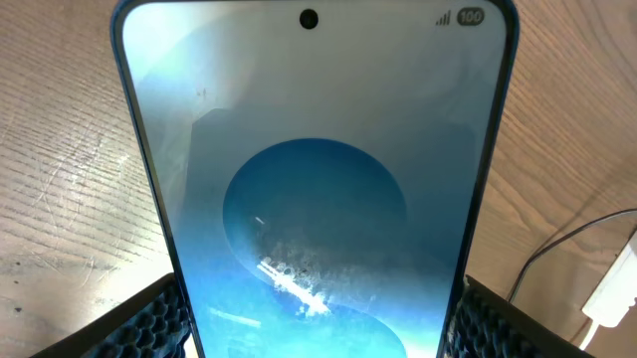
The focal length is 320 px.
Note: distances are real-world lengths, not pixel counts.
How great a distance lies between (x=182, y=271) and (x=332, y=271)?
0.128ft

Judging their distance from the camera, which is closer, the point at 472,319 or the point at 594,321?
the point at 472,319

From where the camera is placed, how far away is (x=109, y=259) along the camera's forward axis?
0.240 meters

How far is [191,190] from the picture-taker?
0.074 metres

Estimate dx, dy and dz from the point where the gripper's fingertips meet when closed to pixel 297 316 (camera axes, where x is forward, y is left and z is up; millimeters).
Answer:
(-6, 6, -4)

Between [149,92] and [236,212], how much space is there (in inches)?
1.23

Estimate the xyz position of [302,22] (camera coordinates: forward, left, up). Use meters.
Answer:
(0.059, 0.003, 0.029)

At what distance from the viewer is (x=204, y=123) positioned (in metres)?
0.068

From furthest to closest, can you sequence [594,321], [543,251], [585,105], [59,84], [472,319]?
[594,321], [543,251], [585,105], [59,84], [472,319]

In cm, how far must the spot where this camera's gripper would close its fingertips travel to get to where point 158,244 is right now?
19.8

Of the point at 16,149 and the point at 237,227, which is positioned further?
the point at 16,149

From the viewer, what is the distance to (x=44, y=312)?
0.777 feet

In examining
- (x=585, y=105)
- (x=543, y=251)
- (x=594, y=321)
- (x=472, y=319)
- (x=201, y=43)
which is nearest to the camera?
(x=201, y=43)

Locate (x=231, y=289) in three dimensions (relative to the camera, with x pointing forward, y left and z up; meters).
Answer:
(0.085, 0.024, -0.029)

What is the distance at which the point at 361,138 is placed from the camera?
68 mm

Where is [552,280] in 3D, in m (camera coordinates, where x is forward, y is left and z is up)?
(0.428, -0.310, -0.136)

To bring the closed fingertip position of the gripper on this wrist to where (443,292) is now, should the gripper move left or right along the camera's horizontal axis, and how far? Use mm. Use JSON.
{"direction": "right", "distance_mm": 33}

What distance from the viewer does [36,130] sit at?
20.2cm

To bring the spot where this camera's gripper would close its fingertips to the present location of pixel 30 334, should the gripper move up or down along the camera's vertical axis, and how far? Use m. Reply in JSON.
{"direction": "down", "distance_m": 0.082}

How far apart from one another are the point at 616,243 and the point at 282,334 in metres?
0.557

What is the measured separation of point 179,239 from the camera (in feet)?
0.261

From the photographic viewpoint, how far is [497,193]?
0.345 meters

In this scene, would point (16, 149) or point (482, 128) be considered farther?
point (16, 149)

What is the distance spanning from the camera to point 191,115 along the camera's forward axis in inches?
2.64

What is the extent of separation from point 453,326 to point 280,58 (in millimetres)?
88
